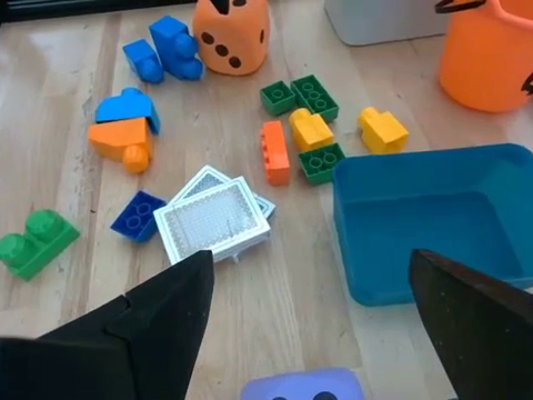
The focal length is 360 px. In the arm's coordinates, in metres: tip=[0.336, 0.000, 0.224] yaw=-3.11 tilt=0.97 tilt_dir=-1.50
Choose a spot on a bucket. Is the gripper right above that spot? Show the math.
Bucket: pixel (514, 40)
Going straight down, the gripper lands at: (302, 379)
Error right in the image ≈ 0.207 m
Error up in the image ≈ 0.267 m
Image right, in the arm's axes = (cos(yaw), sin(yaw)) = (cos(-3.11), sin(-3.11)) = (-1.000, -0.032)
Image up, in the arm's axes = (-sin(yaw), cos(yaw)) = (0.032, -1.000)
Move = error right * image right + error up * image up = 0.207 * (-1.000, -0.032) + 0.267 * (0.032, -1.000) = (-0.198, -0.274) m
Target = tip + move = (0.336, 0.000) + (-0.198, -0.274) = (0.138, -0.274) m
Length of the move = sqrt((-0.198)^2 + (-0.274)^2) = 0.338 m
Lined up (within 0.02 m)? 0.338 >= 0.02, so no
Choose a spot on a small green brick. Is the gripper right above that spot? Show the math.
Small green brick: pixel (278, 96)
Going straight down, the gripper lands at: (302, 379)
Error right in the image ≈ -0.018 m
Error up in the image ≈ 0.306 m
Image right, in the arm's axes = (cos(yaw), sin(yaw)) = (cos(-3.11), sin(-3.11)) = (-1.000, -0.032)
Image up, in the arm's axes = (-sin(yaw), cos(yaw)) = (0.032, -1.000)
Move = error right * image right + error up * image up = -0.018 * (-1.000, -0.032) + 0.306 * (0.032, -1.000) = (0.028, -0.305) m
Target = tip + move = (0.336, 0.000) + (0.028, -0.305) = (0.364, -0.305) m
Length of the move = sqrt(0.028^2 + (-0.305)^2) = 0.306 m
Lined up (within 0.02 m)? 0.306 >= 0.02, so no
